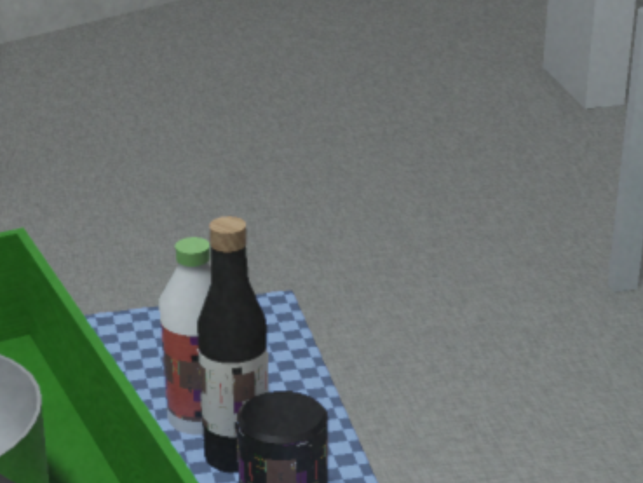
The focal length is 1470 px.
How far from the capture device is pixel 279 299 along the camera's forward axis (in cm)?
156.0

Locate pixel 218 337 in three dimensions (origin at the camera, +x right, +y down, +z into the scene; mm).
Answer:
(-86, 80, 1223)

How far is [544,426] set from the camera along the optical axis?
2848 mm

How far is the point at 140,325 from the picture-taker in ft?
4.965

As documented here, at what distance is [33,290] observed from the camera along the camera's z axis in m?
1.423

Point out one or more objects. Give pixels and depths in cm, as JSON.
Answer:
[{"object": "can", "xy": [283, 468], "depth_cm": 115.7}, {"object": "bottle", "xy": [229, 344], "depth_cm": 122.4}]

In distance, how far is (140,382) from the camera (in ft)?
4.648

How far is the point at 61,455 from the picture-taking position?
1305 millimetres

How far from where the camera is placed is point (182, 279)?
128.3 centimetres

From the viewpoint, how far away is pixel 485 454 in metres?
2.767
